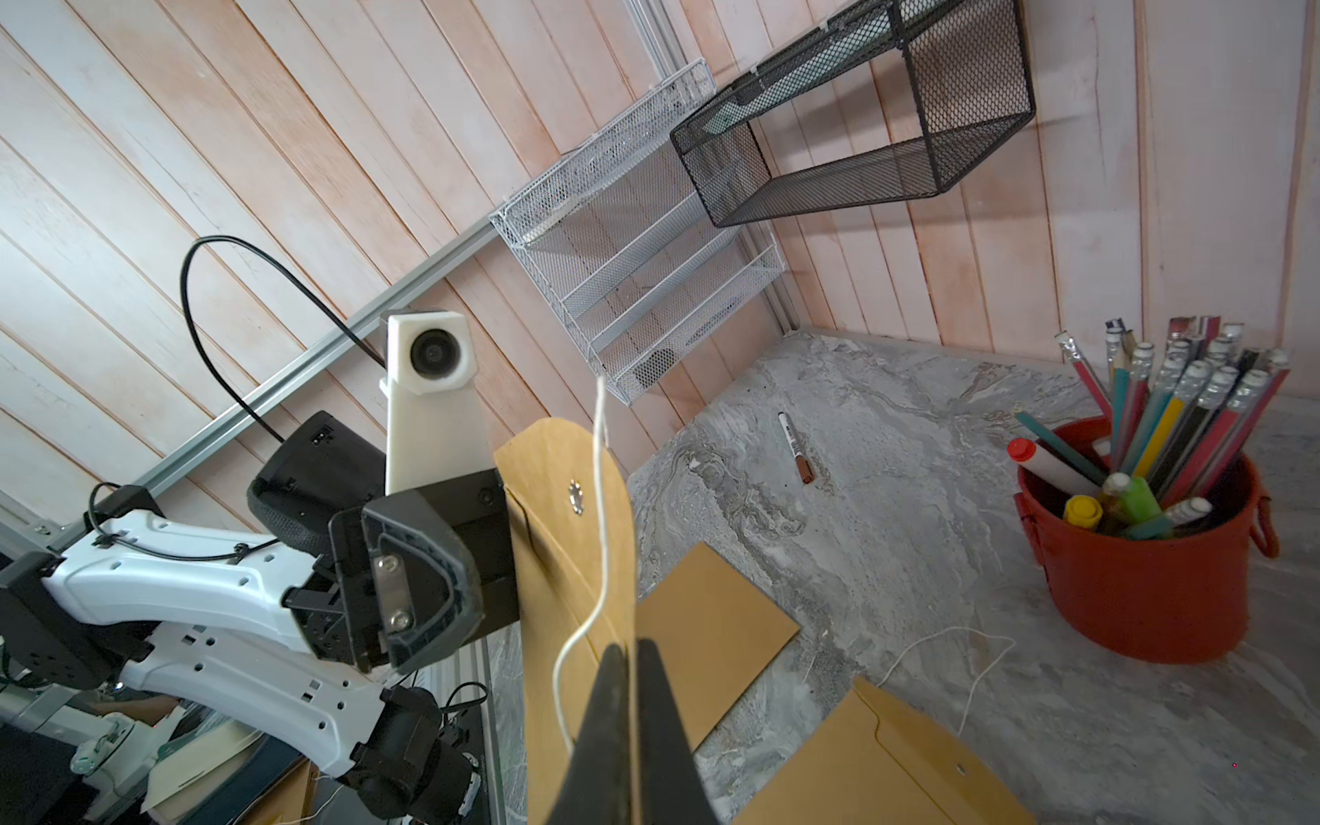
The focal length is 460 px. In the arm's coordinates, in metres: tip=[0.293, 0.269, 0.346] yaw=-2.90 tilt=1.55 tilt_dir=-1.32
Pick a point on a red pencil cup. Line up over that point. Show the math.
Red pencil cup: at (1142, 572)
Spot straight below the gripper: below the image
Offset right in the image ≈ 0.185 m
Offset up in the image ≈ 0.129 m
Image right, in the arm's axes = (cos(yaw), sin(yaw)) = (cos(-2.90), sin(-2.90)) = (-0.971, -0.239)
Image up, in the arm's axes = (-sin(yaw), cos(yaw)) = (0.239, -0.971)
Move = offset right × image right + offset up × image up = 0.185 × (-0.971, -0.239) + 0.129 × (0.239, -0.971) = (-0.149, -0.169) m
New position = tip + move = (0.293, 0.269) + (-0.149, -0.169) = (0.144, 0.100) m
Distance to move = √((-0.149)² + (-0.169)²) = 0.225 m
Lined up before moving (within 0.02 m)? 0.225 ≥ 0.02, so no
